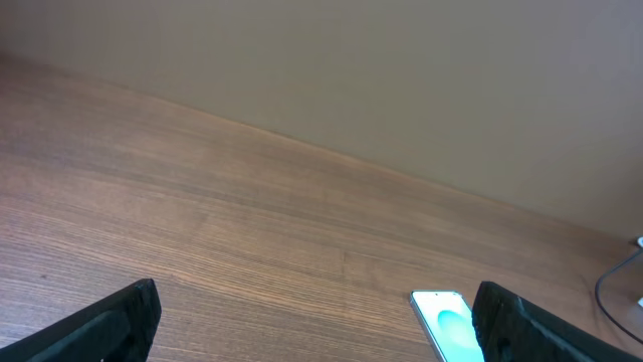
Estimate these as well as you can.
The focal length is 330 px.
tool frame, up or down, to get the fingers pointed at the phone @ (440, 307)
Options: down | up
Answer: down
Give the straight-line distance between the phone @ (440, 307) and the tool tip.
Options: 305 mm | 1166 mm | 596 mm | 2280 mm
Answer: 305 mm
